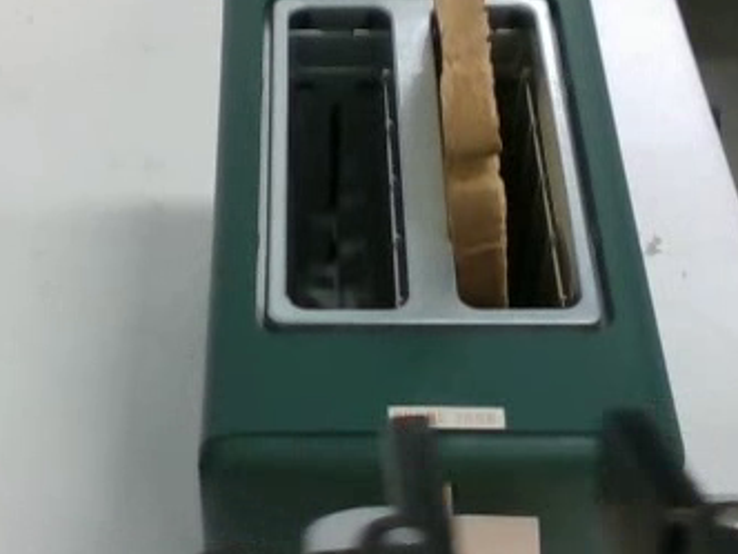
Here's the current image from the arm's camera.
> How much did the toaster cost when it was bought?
The photo can't show what the toaster cost, so I can't tell.
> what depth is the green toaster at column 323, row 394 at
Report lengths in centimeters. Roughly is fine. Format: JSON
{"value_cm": 35}
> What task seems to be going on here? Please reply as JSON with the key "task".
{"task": "making toast"}
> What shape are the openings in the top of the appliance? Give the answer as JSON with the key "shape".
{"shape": "long rectangle with rounded corners"}
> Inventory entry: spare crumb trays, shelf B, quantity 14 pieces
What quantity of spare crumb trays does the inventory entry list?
The entry lists 14 pieces.
